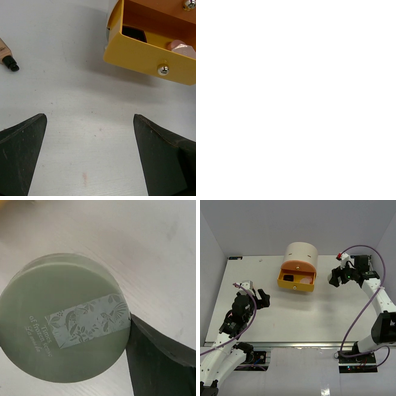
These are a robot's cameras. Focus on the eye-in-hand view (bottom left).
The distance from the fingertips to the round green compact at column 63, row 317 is 1.0 in.
